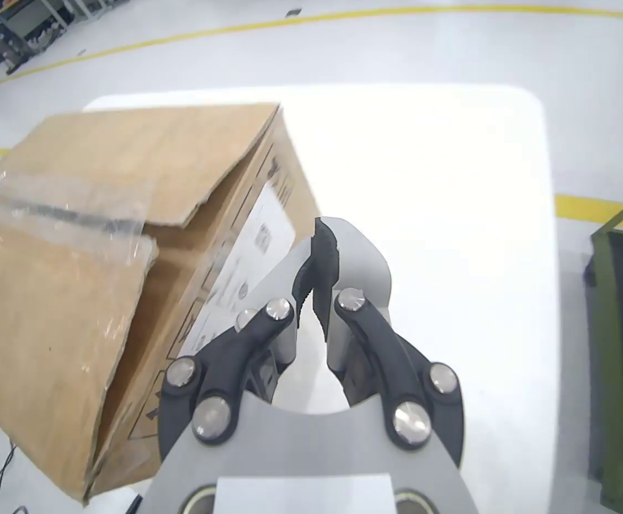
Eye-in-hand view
Question: Which one is more distant from the lens: the spot at pixel column 232, row 257 or the spot at pixel column 427, row 349?
A. the spot at pixel column 232, row 257 B. the spot at pixel column 427, row 349
Answer: B.

Question: Which one is more distant from the lens: the spot at pixel column 569, row 117 or the spot at pixel column 272, row 30?
A. the spot at pixel column 569, row 117 B. the spot at pixel column 272, row 30
Answer: B.

Question: Which one is more distant from the lens: the spot at pixel column 306, row 399 or the spot at pixel column 510, row 55?
A. the spot at pixel column 510, row 55 B. the spot at pixel column 306, row 399
Answer: A.

Question: Could you estimate how far the spot at pixel column 472, row 43 is from the camera?
A. 1272 mm B. 269 mm C. 585 mm
Answer: A.

Question: Could you work out the distance between the spot at pixel column 427, row 349 and the spot at pixel column 306, row 399?
A. 28 mm B. 123 mm C. 259 mm D. 58 mm
Answer: B.

Question: What's the 3D distance the spot at pixel column 472, row 43 to the spot at pixel column 232, row 257?
A. 13702 mm B. 3614 mm C. 1856 mm D. 7037 mm
Answer: C.

Question: Work out how far the spot at pixel column 272, row 30 is from the spot at pixel column 510, row 55.
A. 1596 mm B. 5955 mm C. 3083 mm
Answer: A.

